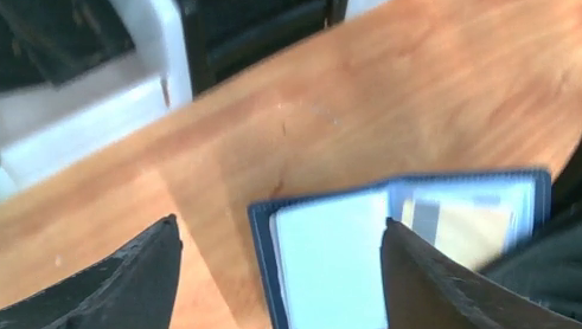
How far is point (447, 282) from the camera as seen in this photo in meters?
0.098

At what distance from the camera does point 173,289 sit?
14.1cm

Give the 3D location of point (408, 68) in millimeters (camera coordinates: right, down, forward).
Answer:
(93, -77, 410)

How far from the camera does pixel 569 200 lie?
0.267 metres

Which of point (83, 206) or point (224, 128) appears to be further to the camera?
point (224, 128)

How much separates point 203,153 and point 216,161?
1.0 centimetres

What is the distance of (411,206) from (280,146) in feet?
0.393

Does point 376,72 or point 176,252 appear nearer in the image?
point 176,252

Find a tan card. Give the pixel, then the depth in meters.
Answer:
[467, 231], 0.269 meters

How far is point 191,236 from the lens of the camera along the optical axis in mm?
330

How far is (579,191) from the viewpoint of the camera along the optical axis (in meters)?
0.266

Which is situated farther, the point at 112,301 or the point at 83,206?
the point at 83,206

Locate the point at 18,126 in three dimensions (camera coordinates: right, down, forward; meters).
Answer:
(-0.146, -0.021, 0.271)

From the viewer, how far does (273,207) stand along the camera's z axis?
27.8 cm

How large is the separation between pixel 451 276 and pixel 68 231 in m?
0.256

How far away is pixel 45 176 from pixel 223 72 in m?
0.113

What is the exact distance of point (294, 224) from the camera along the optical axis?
274 millimetres

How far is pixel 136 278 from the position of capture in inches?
4.04
